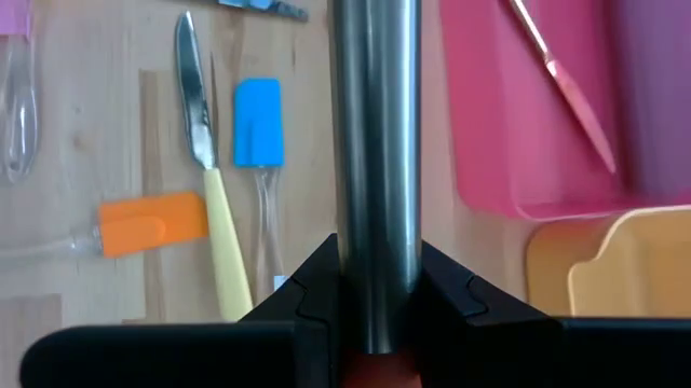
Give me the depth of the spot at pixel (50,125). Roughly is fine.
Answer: Approximately 205 millimetres
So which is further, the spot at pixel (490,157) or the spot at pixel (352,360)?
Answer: The spot at pixel (490,157)
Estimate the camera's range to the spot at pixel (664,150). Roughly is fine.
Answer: Approximately 290 millimetres
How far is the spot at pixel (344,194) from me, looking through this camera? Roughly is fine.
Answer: Approximately 72 millimetres
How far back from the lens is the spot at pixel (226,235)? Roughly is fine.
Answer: Approximately 221 millimetres
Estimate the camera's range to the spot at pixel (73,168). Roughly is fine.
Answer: Approximately 207 millimetres
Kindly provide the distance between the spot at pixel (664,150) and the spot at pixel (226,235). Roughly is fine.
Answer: Approximately 355 millimetres
